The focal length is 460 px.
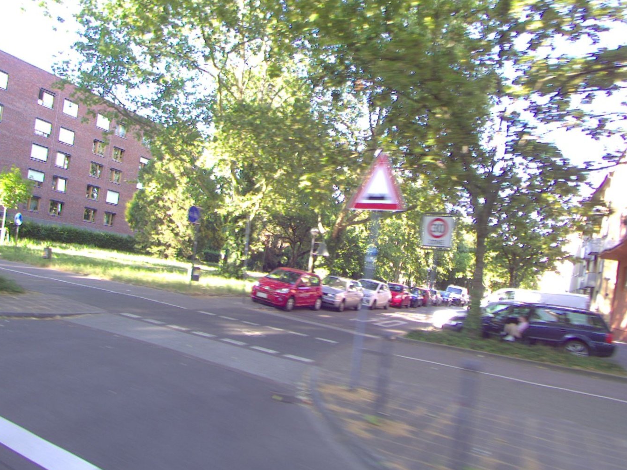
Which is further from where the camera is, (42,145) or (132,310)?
(42,145)

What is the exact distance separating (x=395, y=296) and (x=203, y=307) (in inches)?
716

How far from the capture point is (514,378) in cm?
902

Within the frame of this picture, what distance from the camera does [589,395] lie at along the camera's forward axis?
8.21 metres

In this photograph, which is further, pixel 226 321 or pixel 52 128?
pixel 52 128

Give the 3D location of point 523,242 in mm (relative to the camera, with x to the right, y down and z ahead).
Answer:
(16326, 626, 37088)

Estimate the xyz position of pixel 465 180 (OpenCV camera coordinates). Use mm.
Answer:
(4269, -1461, 13355)

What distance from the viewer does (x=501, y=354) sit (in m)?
11.6

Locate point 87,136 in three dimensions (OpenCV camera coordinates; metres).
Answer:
(-30.43, -12.64, 60.96)

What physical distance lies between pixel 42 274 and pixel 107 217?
52.5m

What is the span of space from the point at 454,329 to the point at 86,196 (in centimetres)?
5955

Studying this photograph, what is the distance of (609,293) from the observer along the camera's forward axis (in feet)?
113

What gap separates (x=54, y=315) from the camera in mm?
8786

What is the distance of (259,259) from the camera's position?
2147 inches

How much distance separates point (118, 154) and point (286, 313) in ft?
191

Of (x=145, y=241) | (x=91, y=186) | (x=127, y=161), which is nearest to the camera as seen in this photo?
(x=145, y=241)

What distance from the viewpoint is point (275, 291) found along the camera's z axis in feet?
54.3

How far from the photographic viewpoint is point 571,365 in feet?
36.3

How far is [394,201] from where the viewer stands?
5.84 m

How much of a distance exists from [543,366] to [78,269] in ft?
57.8

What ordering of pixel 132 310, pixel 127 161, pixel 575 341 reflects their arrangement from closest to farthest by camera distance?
pixel 132 310 → pixel 575 341 → pixel 127 161

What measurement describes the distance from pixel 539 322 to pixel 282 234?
103 feet

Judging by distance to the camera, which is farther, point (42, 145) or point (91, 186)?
point (91, 186)
